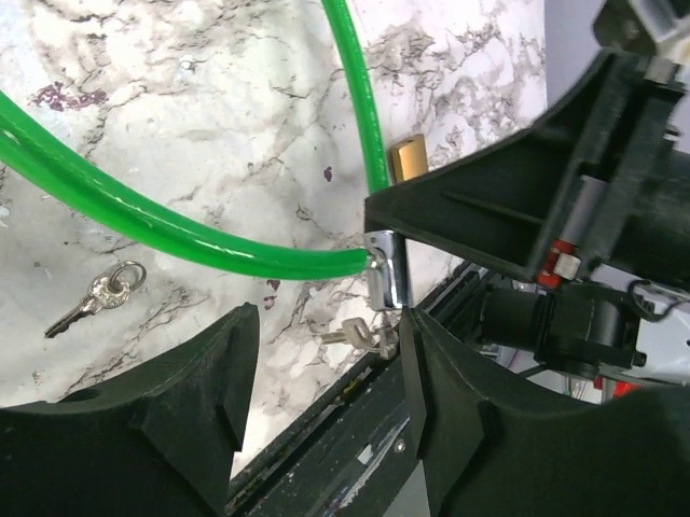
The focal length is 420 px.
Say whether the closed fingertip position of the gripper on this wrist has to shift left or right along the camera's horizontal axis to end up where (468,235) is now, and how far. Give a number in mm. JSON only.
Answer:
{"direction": "right", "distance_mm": 61}

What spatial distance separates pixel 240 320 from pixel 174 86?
12.7 centimetres

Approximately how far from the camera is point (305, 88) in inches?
9.83

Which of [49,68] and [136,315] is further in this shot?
[136,315]

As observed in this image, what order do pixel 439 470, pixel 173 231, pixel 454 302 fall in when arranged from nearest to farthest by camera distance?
pixel 439 470 → pixel 173 231 → pixel 454 302

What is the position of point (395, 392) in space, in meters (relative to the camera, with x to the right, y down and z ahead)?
(0.040, 0.111, 0.365)

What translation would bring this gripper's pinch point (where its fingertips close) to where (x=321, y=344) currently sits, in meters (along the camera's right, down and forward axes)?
(-0.011, 0.036, 0.137)

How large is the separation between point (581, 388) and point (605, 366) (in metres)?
0.696

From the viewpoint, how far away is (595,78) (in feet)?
0.555

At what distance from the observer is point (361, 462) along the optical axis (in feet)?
1.104

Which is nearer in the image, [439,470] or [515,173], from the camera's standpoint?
[439,470]

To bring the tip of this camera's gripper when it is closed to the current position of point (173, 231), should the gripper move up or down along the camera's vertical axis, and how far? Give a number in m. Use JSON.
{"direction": "up", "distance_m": 0.028}

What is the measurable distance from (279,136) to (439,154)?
184mm

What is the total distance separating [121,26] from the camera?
0.563 feet

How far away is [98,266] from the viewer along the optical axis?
17.5 cm

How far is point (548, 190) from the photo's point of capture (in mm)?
183

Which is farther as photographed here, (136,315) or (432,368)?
(136,315)

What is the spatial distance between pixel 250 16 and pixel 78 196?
15.6 cm

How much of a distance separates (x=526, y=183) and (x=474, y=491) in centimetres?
14.9

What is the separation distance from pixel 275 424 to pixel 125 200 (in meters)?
0.189

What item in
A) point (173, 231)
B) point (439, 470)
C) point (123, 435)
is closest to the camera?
point (123, 435)

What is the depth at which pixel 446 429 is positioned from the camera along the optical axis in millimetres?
85

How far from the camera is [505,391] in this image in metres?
0.076

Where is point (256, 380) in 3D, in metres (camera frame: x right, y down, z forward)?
(-0.054, 0.068, 0.247)

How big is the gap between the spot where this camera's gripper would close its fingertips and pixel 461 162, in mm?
98

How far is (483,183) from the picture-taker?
191mm

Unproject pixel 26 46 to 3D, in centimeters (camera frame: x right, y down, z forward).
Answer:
(-11.5, -7.7, 14.9)
